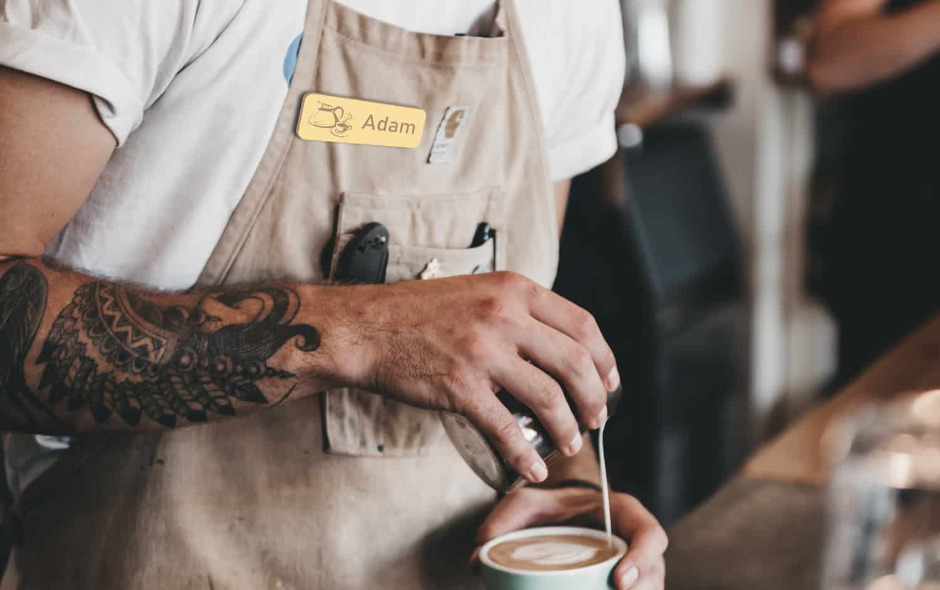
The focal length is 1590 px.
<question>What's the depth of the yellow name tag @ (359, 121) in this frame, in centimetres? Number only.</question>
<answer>100.6</answer>
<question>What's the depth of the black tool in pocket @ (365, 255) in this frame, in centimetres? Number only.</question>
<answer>100.8</answer>
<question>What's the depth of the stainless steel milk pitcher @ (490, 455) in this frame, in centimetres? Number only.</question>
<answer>92.9</answer>
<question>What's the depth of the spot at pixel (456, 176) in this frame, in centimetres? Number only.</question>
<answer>106.3</answer>
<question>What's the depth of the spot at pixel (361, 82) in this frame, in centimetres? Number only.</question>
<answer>100.5</answer>
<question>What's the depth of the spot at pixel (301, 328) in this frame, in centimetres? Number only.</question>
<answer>92.4</answer>
